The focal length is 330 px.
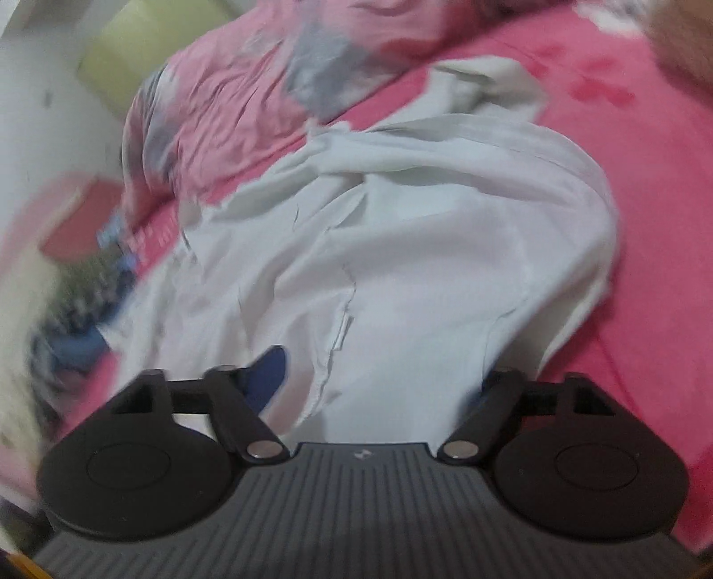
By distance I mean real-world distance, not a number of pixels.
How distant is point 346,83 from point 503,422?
516mm

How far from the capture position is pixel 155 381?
2.98 inches

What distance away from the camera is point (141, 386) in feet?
0.238

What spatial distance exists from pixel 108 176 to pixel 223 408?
2.249 meters

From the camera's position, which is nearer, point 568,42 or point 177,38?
point 568,42

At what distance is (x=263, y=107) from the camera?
1.739ft

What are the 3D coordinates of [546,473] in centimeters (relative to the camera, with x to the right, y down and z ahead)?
(3.3, 3.7, 4.5)

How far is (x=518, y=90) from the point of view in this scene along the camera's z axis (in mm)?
238

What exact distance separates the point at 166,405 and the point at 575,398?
4.19 inches

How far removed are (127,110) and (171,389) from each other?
2.625 metres

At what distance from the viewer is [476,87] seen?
0.263 metres

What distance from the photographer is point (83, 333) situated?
55.0 cm

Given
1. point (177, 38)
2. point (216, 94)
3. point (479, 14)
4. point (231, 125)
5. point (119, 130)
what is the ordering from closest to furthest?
point (479, 14), point (231, 125), point (216, 94), point (177, 38), point (119, 130)

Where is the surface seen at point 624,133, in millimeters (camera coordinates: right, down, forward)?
(172, -91, 153)

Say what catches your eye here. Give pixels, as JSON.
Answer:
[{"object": "white shirt", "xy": [401, 267]}]

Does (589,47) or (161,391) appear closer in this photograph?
(161,391)

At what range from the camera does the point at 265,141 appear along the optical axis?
21.72 inches

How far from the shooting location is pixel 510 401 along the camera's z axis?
0.241ft
